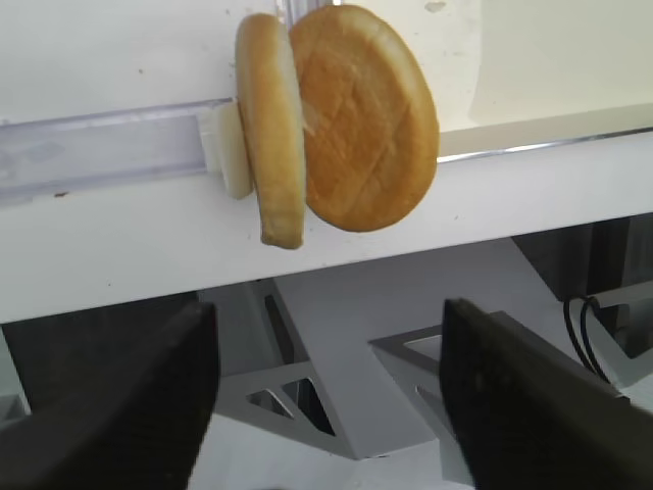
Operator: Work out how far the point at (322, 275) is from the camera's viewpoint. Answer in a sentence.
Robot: The camera is 24.9 inches from the point at (322, 275).
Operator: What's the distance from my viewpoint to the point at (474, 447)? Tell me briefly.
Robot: Depth: 3.9 inches.
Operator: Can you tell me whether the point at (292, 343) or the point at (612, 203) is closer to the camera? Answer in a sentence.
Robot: The point at (612, 203) is closer.
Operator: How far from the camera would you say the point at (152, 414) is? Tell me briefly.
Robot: Somewhere near 3.2 inches.
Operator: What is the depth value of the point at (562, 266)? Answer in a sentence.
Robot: Its depth is about 47.4 inches.
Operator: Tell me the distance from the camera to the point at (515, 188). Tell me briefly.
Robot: Roughly 11.8 inches.
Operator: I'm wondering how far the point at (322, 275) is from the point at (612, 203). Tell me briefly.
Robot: Estimated: 14.7 inches.
